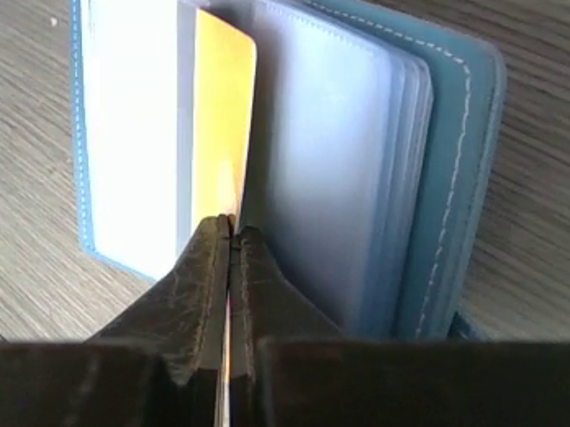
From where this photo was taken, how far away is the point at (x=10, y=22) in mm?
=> 222 millimetres
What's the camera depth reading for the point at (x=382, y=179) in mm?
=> 120 millimetres
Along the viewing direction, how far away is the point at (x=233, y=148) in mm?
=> 147 millimetres
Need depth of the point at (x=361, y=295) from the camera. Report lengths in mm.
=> 129 millimetres
